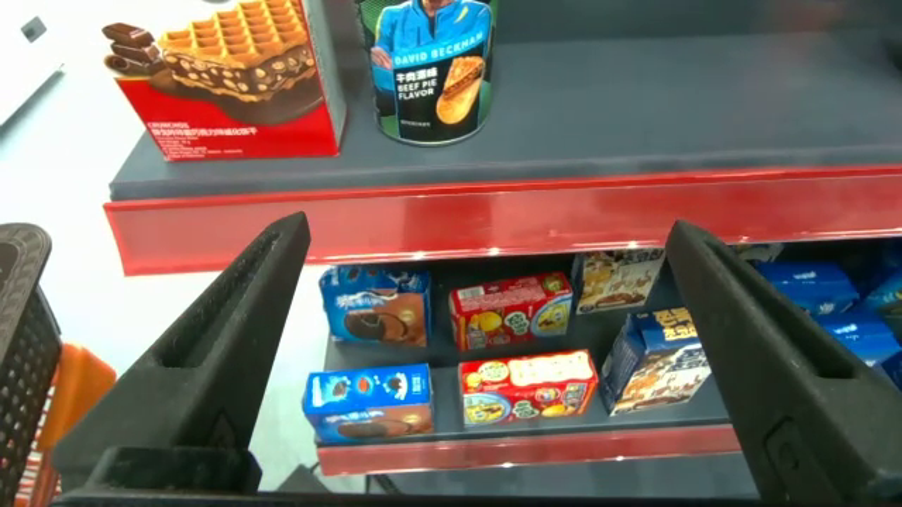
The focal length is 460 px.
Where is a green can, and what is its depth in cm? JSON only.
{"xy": [427, 35], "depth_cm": 21.3}
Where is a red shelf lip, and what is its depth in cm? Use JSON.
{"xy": [486, 218], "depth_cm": 24.4}
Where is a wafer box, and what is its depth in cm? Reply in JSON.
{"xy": [223, 68], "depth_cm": 21.0}
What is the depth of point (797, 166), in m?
0.242
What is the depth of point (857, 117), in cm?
26.1
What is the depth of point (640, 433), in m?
0.538
